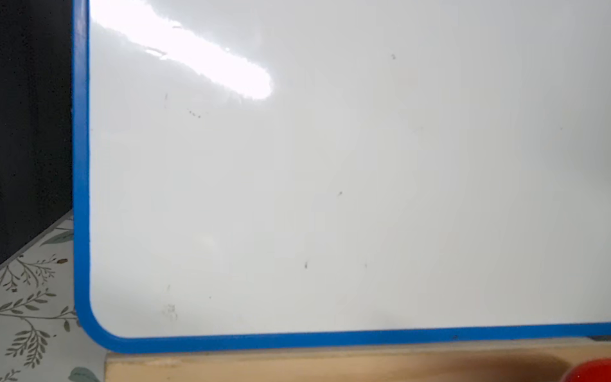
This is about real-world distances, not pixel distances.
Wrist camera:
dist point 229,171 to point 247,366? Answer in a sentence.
Measured point to point, point 229,171 and point 247,366 are 68 mm apart.
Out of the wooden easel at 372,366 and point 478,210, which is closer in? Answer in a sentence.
Of the wooden easel at 372,366 and point 478,210, the shallower in depth is the wooden easel at 372,366.
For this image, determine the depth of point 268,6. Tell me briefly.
The camera sees point 268,6 at a depth of 165 mm.
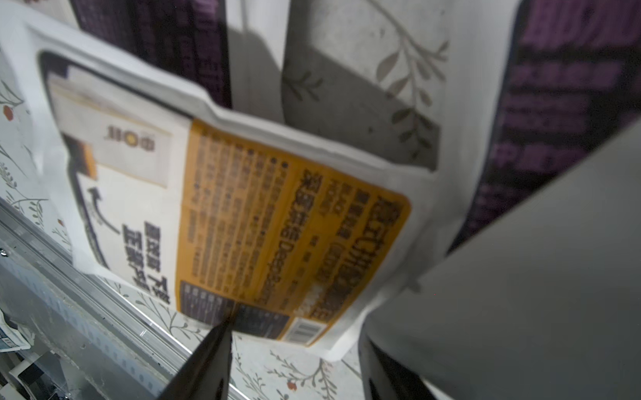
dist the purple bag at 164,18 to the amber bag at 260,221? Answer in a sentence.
Measured point to point, the purple bag at 164,18 and the amber bag at 260,221 are 55 mm apart.
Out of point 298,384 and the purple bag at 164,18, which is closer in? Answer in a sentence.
Of point 298,384 and the purple bag at 164,18, the shallower in depth is the purple bag at 164,18.
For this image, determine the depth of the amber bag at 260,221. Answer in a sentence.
The camera sees the amber bag at 260,221 at a depth of 66 mm.
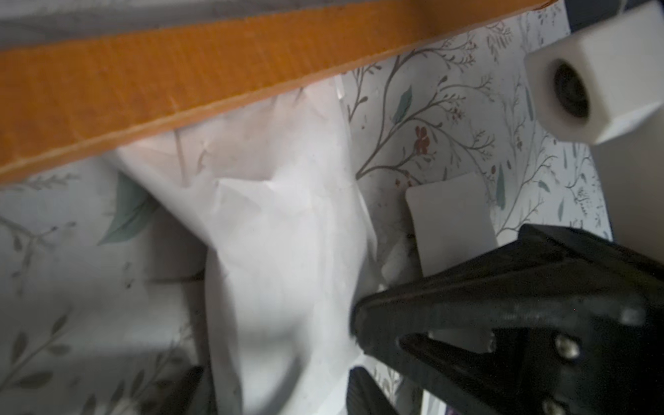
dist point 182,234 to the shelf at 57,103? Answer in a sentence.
Measured point to point, point 182,234 and the shelf at 57,103 are 48 mm apart.
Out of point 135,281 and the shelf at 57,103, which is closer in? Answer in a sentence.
Of point 135,281 and the shelf at 57,103, the shallower in depth is the shelf at 57,103.
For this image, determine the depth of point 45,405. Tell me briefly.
The camera sees point 45,405 at a depth of 67 mm.
